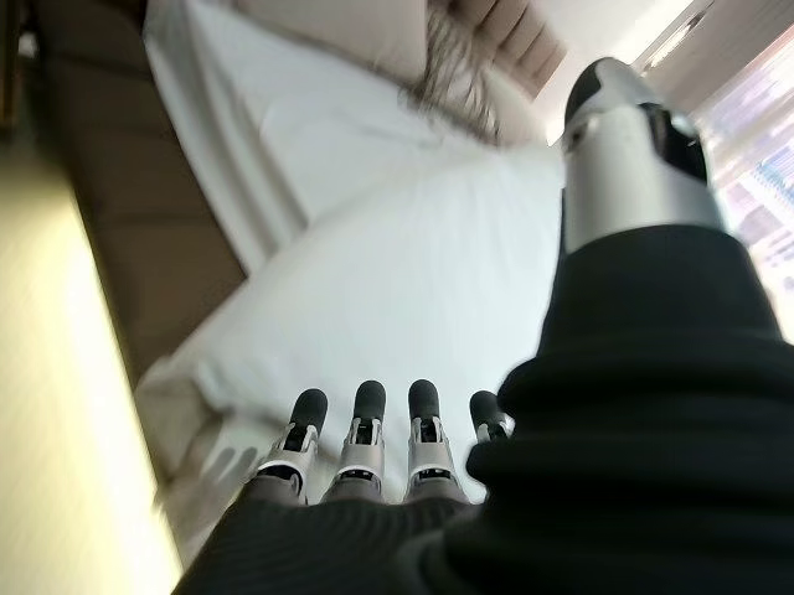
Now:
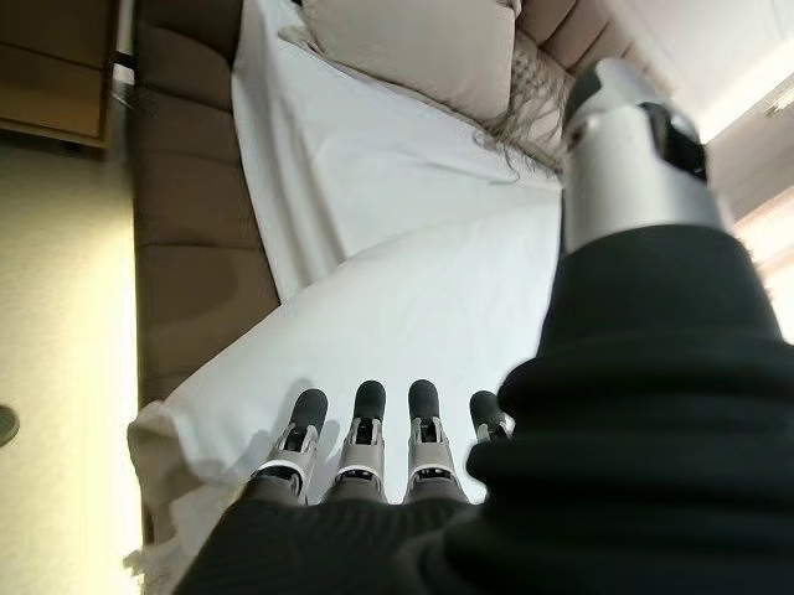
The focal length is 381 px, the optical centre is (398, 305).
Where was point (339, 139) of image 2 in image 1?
[279, 106]
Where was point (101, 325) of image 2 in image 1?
[52, 313]
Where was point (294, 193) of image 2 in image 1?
[245, 163]
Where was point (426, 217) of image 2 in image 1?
[371, 179]
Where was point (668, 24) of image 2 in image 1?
out of view
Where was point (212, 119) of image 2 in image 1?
[135, 88]
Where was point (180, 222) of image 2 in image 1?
[128, 199]
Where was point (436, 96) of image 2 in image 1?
[360, 56]
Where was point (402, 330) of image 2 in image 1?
[377, 276]
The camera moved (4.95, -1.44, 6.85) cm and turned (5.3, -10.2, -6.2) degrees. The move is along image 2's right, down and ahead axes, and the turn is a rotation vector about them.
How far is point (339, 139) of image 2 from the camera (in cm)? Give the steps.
Same point in image 1: (279, 106)
Lens distortion: small
With the camera's turn undone = (279, 106) rotated by (-5.3, 10.2, 6.2) degrees = (372, 147)
Parallax in x = 372 − 339 = 33 px
Pixels from centre = 372 − 398 = -26 px
Depth = (focal length × move right − pixels from centre × move ahead) ÷ parallax = (381 × 4.95 − (-26) × 6.85) ÷ 33 = (1885.95 − (-178.1)) ÷ 33 = 2064.05 ÷ 33 = 62.5 cm
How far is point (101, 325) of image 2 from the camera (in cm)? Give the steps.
Same point in image 1: (52, 313)
Lens distortion: small
With the camera's turn undone = (52, 313) rotated by (-5.3, 10.2, 6.2) degrees = (158, 316)
Parallax in x = 158 − 101 = 57 px
Pixels from centre = 158 − 398 = -240 px
Depth = (focal length × move right − pixels from centre × move ahead) ÷ parallax = (381 × 4.95 − (-240) × 6.85) ÷ 57 = (1885.95 − (-1644)) ÷ 57 = 3529.95 ÷ 57 = 61.9 cm
